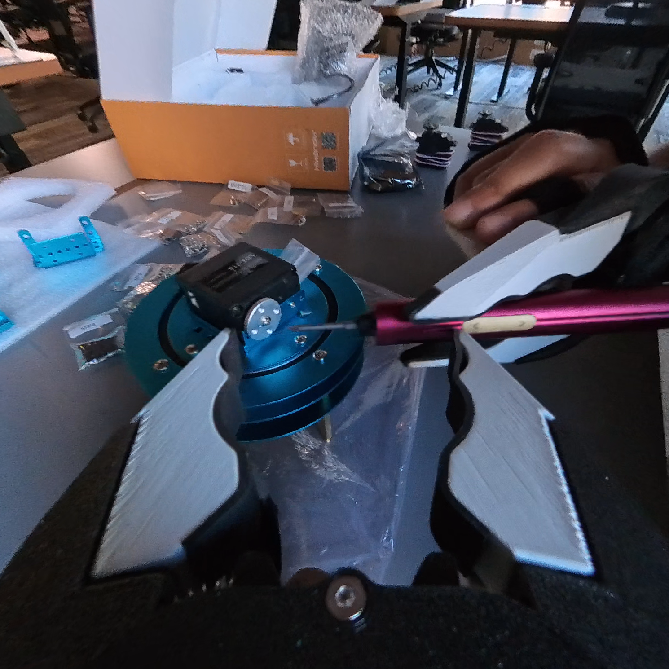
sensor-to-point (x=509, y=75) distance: 4184 mm.
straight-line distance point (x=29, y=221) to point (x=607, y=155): 483 mm.
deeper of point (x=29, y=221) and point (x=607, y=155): Point (x=29, y=221).
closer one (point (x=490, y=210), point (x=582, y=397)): Point (x=490, y=210).
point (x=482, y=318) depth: 151 mm.
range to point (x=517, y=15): 1968 mm.
